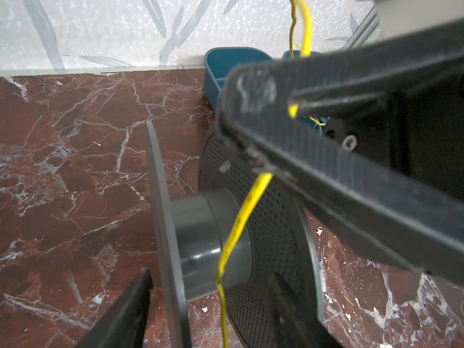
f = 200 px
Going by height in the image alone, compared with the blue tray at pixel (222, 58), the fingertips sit lower.
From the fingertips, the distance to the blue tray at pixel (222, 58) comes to 41.3 centimeters.
